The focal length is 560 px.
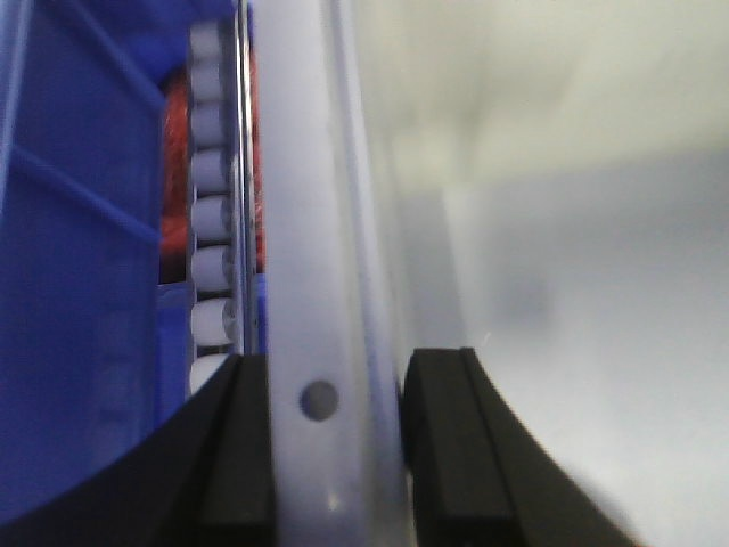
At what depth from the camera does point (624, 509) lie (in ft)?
0.931

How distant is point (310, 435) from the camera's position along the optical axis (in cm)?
8.3

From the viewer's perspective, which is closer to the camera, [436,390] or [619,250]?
[436,390]

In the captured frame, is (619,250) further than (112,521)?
Yes

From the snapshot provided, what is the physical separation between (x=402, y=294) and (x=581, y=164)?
12.7 centimetres

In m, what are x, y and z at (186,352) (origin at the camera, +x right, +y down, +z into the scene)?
(-0.103, 0.066, 0.351)

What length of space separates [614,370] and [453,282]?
9.5 centimetres

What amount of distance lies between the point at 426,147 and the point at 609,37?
0.094 metres

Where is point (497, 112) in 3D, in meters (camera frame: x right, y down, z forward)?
(0.072, -0.067, 0.280)

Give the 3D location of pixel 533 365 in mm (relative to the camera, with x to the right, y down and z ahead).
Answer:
(98, 64, 304)

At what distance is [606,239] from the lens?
31.9 cm

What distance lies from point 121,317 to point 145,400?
53 millimetres

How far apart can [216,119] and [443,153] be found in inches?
6.99

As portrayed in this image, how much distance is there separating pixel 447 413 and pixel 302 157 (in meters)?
0.050

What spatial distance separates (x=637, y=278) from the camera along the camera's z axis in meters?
0.312

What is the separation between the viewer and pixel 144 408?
0.327m

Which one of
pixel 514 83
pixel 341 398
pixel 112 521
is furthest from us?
pixel 514 83

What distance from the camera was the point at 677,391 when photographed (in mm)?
293

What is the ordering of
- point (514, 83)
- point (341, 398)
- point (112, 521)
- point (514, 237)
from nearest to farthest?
1. point (112, 521)
2. point (341, 398)
3. point (514, 83)
4. point (514, 237)

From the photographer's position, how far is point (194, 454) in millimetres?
79

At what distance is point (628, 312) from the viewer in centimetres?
30.6

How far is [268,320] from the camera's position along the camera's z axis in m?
0.091

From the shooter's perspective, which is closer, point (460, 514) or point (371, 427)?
point (460, 514)
